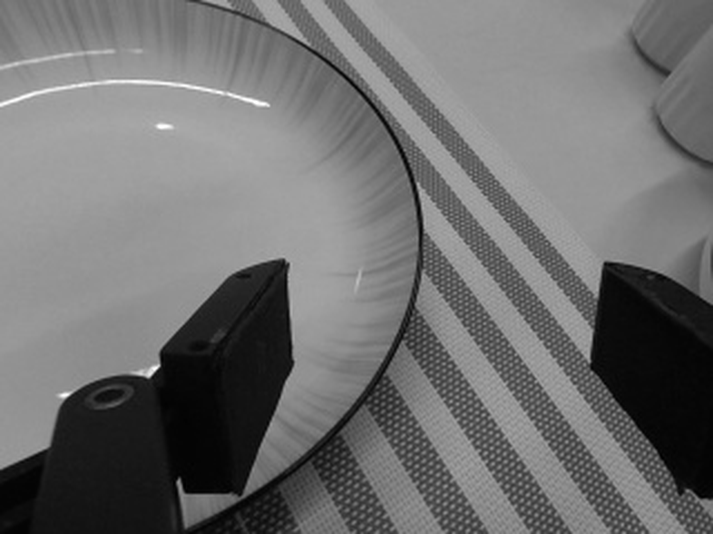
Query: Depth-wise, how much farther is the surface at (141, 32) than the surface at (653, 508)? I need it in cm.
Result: About 3.5 cm
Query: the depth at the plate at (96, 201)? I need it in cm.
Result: About 16.9 cm
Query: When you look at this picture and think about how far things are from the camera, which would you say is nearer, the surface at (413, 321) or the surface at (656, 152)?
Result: The surface at (413, 321)
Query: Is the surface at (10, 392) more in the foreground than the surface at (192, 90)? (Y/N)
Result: Y
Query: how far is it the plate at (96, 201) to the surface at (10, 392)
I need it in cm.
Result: About 6.5 cm
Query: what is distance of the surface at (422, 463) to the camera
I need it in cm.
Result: About 14.7 cm
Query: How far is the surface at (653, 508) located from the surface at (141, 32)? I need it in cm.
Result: About 24.3 cm
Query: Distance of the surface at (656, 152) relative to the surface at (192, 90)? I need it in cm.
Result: About 22.0 cm
